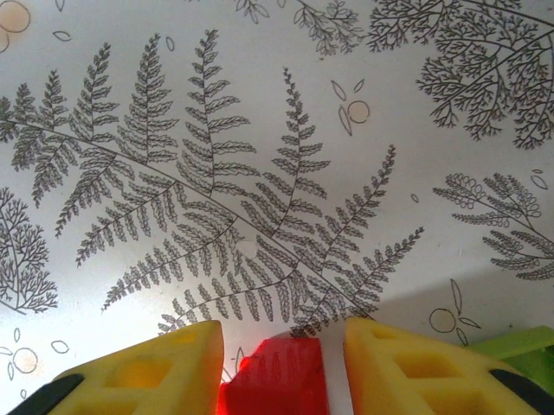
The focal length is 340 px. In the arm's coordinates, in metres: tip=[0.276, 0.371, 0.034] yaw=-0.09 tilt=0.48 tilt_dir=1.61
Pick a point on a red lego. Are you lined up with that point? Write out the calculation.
Red lego: pixel (273, 380)
Spot straight below the gripper: (287, 316)
Error right in the image ~ -0.002 m
Error up in the image ~ -0.008 m
Image right, in the arm's axes = (cos(yaw), sin(yaw)) = (cos(-0.09), sin(-0.09)) = (0.996, -0.090)
Image up, in the arm's axes = (-sin(yaw), cos(yaw)) = (0.090, 0.996)
Move = error right * image right + error up * image up = -0.002 * (0.996, -0.090) + (-0.008) * (0.090, 0.996) = (-0.003, -0.008) m
Target = tip + move = (0.276, 0.371) + (-0.003, -0.008) = (0.273, 0.363) m
Length of the move = sqrt((-0.003)**2 + (-0.008)**2) = 0.009 m
Lined up (within 0.02 m)? 0.009 < 0.02, so yes
